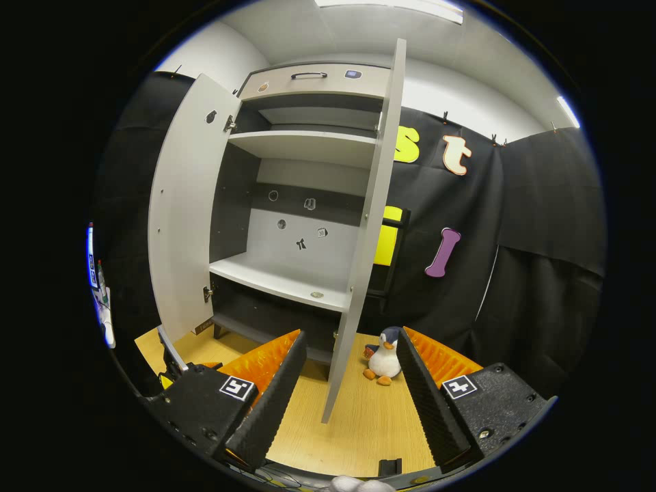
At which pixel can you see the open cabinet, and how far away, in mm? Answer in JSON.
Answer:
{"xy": [291, 205], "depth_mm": 809}

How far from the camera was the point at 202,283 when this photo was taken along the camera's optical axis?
2.094 feet

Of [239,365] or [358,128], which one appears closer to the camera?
[239,365]

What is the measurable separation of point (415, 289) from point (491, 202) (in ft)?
2.365

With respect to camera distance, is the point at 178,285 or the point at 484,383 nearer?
the point at 484,383

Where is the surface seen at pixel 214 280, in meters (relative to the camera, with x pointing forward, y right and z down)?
(0.700, -0.411, 0.137)

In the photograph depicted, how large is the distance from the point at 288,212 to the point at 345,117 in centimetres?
44.8

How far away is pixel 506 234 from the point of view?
3.012 ft

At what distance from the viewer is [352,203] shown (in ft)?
2.521

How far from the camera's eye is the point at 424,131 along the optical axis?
89.2 cm

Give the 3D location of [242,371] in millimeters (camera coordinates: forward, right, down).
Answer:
(88, -46, 72)

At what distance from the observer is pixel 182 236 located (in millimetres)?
517

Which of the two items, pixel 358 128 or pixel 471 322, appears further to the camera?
pixel 471 322

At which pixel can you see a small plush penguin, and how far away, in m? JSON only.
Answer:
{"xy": [383, 357], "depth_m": 0.622}

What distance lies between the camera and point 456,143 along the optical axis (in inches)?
34.92

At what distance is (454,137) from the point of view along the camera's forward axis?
881 millimetres

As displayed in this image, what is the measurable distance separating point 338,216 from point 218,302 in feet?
1.943

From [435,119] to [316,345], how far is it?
131.7 cm

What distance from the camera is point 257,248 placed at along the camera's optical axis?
0.861 metres
